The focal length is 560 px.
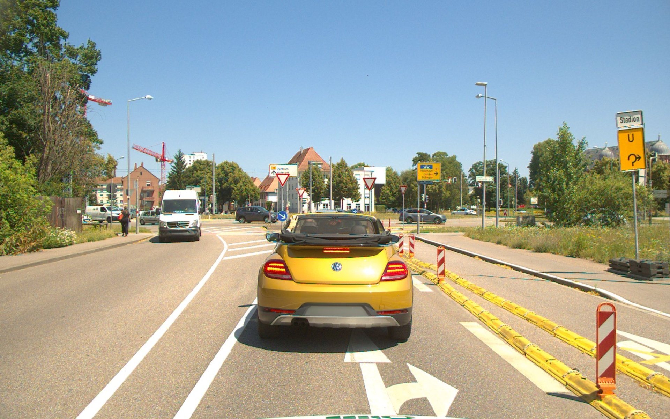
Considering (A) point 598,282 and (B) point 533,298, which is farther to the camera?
(A) point 598,282

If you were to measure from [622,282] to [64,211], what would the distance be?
77.0 ft

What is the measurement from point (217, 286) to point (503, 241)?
1514cm

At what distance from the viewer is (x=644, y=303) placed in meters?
9.47

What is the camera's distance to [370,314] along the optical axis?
19.1 feet

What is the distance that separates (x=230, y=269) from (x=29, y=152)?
18.2 meters

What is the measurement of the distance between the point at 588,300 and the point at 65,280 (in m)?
11.0

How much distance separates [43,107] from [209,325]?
101 feet

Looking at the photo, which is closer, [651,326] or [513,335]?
[513,335]

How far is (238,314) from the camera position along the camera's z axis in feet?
26.6

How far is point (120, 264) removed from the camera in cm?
1643

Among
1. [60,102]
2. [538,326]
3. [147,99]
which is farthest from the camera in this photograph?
[147,99]

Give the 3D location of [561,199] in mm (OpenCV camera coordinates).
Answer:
(13508, -374, 34350)

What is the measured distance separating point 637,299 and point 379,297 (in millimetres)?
6231

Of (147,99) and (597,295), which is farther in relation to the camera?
(147,99)

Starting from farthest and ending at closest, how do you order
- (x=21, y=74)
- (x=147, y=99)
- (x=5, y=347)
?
(x=147, y=99), (x=21, y=74), (x=5, y=347)

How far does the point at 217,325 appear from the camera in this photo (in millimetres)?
7382

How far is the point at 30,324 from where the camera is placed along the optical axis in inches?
308

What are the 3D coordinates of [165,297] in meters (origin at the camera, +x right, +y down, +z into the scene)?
(-3.12, 1.55, 10.04)

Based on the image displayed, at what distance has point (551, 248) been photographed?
744 inches

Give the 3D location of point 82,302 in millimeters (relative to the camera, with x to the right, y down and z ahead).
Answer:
(-4445, 1578, 9702)

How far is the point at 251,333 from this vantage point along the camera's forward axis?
5.90 metres

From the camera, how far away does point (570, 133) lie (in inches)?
1335
